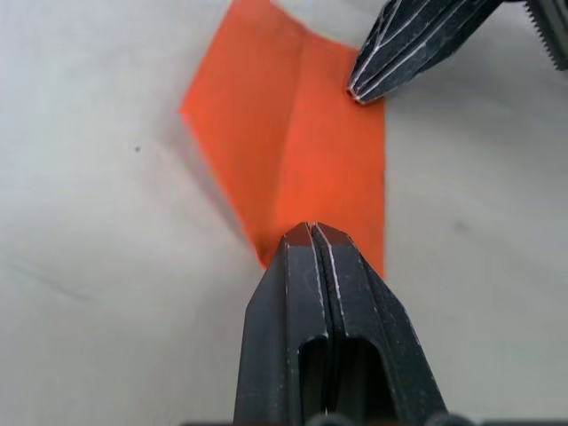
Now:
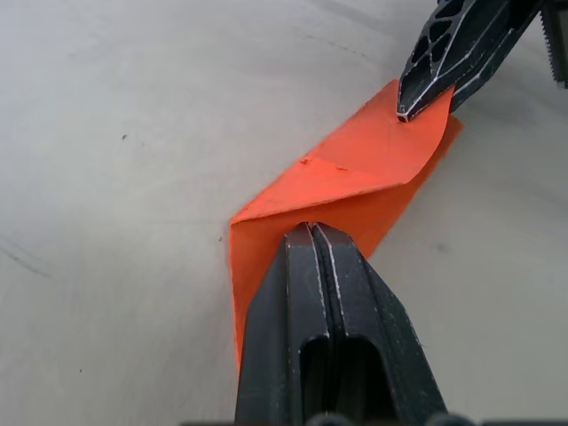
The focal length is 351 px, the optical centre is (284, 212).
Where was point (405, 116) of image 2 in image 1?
moved
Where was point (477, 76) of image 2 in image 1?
moved
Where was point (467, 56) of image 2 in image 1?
moved
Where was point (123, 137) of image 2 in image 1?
[133, 146]
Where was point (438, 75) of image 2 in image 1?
moved
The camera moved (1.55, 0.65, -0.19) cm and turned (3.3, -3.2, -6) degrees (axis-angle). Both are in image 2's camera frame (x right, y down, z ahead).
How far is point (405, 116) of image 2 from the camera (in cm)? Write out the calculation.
Same point in image 1: it moved, so can't triangulate
Estimated depth ≈ 13.4 cm
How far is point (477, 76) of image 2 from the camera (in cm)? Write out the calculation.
Same point in image 1: it moved, so can't triangulate
Estimated depth ≈ 13.9 cm
